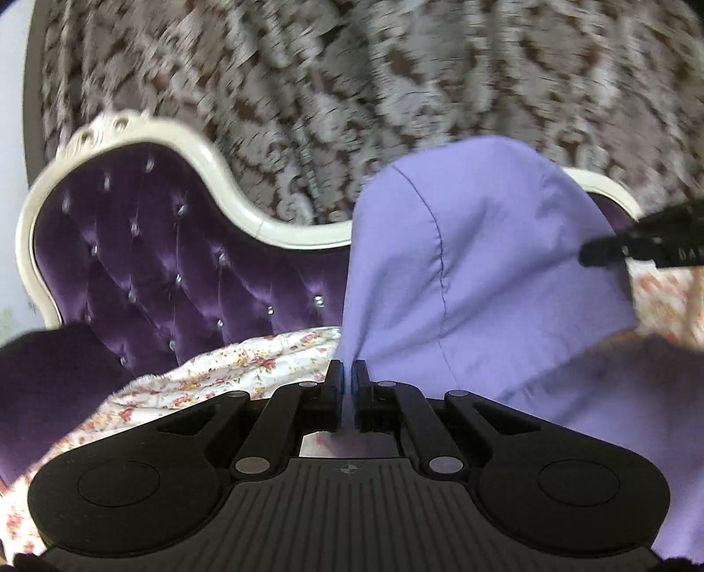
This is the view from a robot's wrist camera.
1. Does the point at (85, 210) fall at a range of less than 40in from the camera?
yep
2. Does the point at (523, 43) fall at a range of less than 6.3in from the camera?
nope
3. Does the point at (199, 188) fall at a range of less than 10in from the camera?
nope
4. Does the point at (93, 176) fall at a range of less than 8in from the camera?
nope
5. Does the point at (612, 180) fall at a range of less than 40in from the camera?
yep
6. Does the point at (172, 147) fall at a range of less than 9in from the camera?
nope
